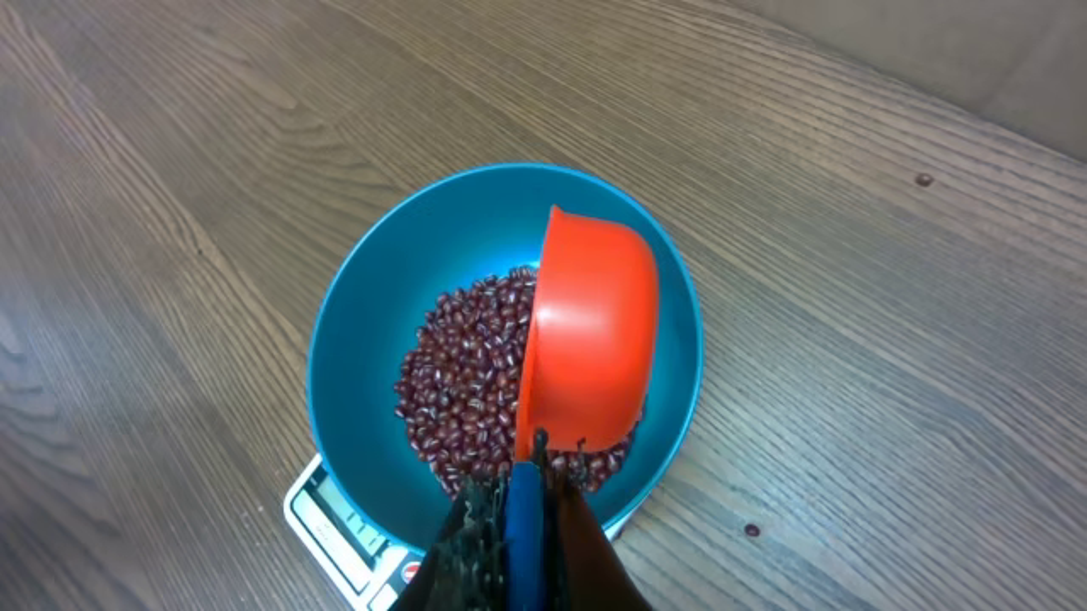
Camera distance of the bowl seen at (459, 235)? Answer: Approx. 28.0 cm.
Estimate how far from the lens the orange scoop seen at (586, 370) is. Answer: Approx. 12.1 cm.
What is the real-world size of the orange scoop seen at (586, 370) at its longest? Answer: Approx. 5.6 cm.
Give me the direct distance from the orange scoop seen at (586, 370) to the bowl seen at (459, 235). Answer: Approx. 17.4 cm.
